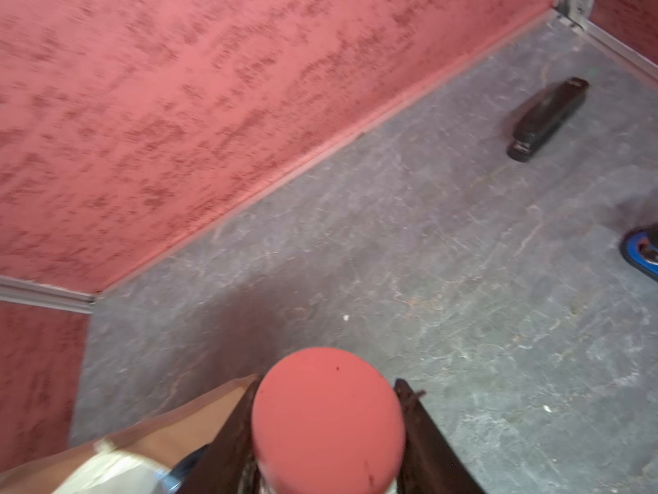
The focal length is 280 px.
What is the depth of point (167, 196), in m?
0.556
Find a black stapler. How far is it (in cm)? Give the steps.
Position in the image: (548, 117)
Edge pixels: (534, 106), (558, 128)
Apparent span = √((558 - 534)² + (128 - 106)²) = 33 px
True span ≈ 4.2 cm
Depth = focal length · true span / apparent span = 280 · 4.2 / 33 = 35.6 cm
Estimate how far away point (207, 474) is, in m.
0.061
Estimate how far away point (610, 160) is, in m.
0.324
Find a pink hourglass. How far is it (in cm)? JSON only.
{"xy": [328, 418], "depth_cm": 7.4}
